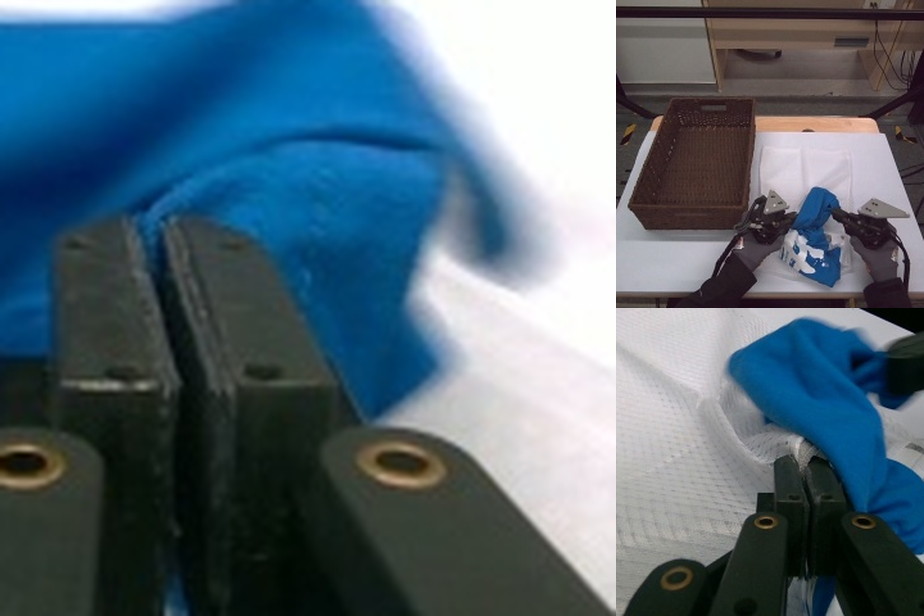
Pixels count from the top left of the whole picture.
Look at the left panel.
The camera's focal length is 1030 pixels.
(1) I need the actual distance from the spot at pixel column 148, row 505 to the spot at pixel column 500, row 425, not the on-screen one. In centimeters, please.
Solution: Approx. 12.2 cm.
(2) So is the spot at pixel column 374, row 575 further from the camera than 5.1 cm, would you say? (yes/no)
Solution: Yes.
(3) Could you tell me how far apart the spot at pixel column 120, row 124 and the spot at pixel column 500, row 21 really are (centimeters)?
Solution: Approx. 17.3 cm.
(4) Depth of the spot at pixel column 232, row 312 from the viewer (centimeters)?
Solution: Approx. 8.7 cm.
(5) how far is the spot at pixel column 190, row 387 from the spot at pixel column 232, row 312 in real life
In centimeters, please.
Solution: Approx. 0.8 cm.
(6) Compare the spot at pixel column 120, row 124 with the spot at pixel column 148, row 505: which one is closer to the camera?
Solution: The spot at pixel column 148, row 505.
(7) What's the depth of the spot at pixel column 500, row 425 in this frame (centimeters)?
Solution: Approx. 19.3 cm.
